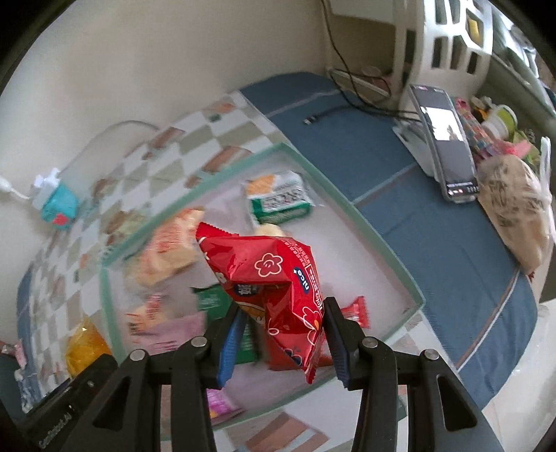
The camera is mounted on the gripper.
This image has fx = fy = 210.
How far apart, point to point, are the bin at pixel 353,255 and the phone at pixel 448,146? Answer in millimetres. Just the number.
191

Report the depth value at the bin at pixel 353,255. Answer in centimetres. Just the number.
19

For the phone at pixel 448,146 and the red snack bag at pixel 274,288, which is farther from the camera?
phone

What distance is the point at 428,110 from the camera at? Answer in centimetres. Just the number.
18

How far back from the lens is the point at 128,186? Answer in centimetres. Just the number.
30

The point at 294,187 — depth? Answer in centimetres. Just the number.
20

